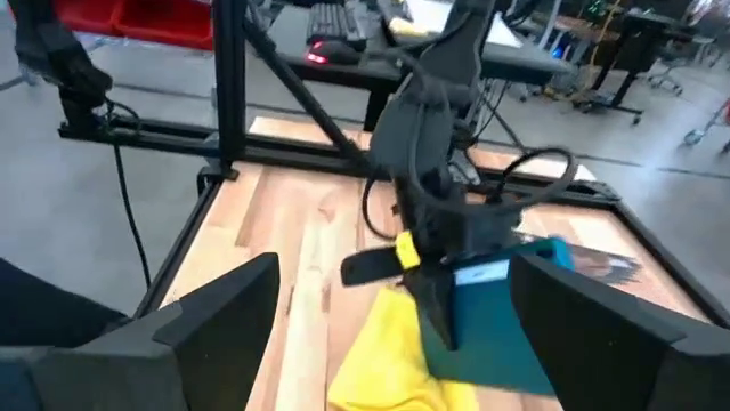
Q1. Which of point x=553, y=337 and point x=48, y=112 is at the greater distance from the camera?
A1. Point x=48, y=112

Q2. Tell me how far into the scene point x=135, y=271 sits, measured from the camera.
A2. 1.44 meters

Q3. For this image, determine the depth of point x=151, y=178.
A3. 1.88 meters

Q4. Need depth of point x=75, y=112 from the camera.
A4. 0.59 meters

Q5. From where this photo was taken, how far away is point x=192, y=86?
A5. 2.76 meters

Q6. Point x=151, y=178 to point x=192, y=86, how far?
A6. 1.18 meters

